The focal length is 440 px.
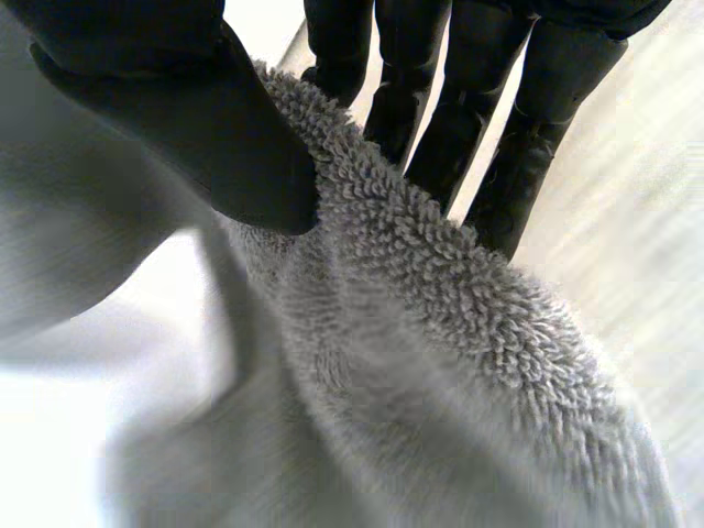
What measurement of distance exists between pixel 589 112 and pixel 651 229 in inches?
7.41

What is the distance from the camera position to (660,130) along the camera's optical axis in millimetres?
575

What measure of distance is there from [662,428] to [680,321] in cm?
13.3

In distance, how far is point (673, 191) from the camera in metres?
0.558

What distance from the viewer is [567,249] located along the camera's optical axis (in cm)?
60.7

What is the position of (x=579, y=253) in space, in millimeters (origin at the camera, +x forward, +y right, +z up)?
(599, 321, 10)

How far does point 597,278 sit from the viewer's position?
58.3 cm

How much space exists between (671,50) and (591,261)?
12.03 inches

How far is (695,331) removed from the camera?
1.727 ft

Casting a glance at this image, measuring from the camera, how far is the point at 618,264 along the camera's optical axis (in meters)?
0.575

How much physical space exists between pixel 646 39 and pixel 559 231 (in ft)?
0.956

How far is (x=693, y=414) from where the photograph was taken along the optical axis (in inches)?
20.30

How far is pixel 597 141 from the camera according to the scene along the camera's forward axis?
0.609 meters

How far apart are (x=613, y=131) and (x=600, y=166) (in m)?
0.053

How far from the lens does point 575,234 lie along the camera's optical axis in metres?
0.605

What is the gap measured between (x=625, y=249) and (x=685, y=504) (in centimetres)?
31.1

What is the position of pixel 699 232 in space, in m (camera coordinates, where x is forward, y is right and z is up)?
(0.539, 0.441, 0.035)

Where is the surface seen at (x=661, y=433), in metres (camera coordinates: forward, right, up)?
(0.526, 0.385, -0.213)
